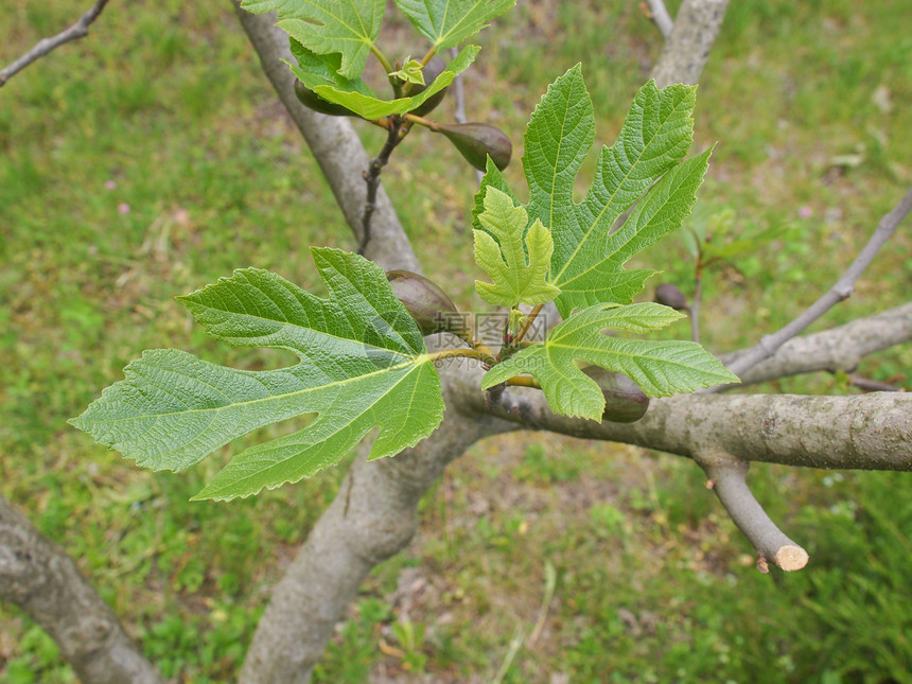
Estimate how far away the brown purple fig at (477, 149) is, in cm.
35.4
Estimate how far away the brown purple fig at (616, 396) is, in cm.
31.3
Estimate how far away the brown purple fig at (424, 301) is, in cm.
32.6
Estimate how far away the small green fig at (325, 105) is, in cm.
33.5
